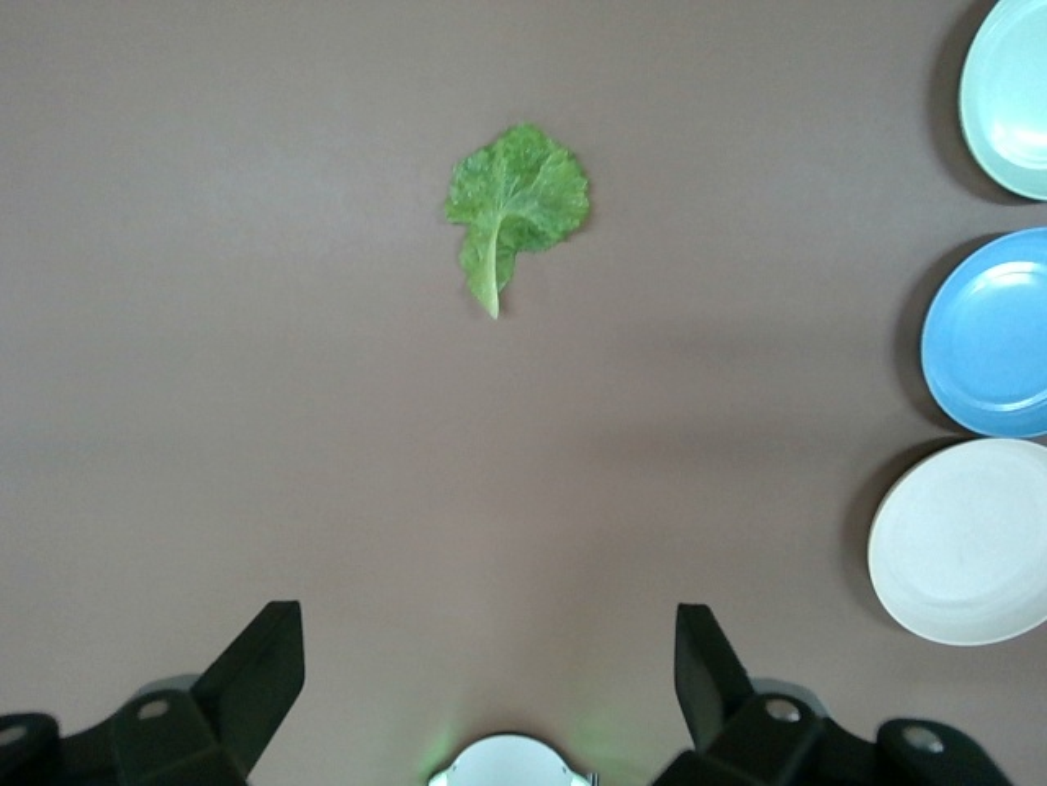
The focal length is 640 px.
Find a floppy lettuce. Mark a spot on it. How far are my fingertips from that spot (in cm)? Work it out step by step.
Where the fingertips would meet: pixel (489, 640), depth ≈ 16.4 cm
Floppy lettuce: pixel (517, 192), depth ≈ 57.8 cm
Ahead = object depth − fingertip depth = 57.8 − 16.4 = 41.4 cm
Right of the fingertips ≈ 0.0 cm
Down from the fingertips ≈ -25.2 cm
Total distance = √(ahead² + right² + down²) = √(41.4² + 0.0² + (-25.2)²) = 48.5 cm
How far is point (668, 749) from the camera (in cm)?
72.6
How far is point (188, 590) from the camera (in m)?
0.694
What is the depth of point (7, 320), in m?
0.630
